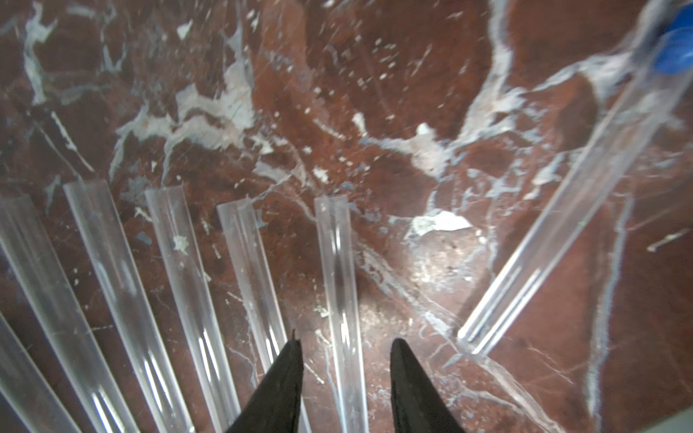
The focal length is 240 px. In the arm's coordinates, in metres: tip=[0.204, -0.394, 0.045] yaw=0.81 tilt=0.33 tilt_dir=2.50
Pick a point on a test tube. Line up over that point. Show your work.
Test tube: pixel (90, 199)
Where the gripper would land: (348, 308)
Gap right in the picture ~ -0.134 m
Gap up in the picture ~ 0.054 m
Picture right, in the arm's axes = (cos(yaw), sin(yaw)) = (cos(0.81), sin(0.81)) = (0.689, 0.724)
Picture up, in the arm's axes = (-sin(yaw), cos(yaw)) = (-0.724, 0.689)
Move = gap right * picture right + gap up * picture up = -0.134 * (0.689, 0.724) + 0.054 * (-0.724, 0.689) = (-0.131, -0.060) m
Target = tip + move = (0.204, -0.394) + (-0.131, -0.060) = (0.073, -0.454) m
Distance to move = sqrt((-0.131)**2 + (-0.060)**2) = 0.144 m
Lined up before moving (within 0.02 m)? 0.144 >= 0.02, so no
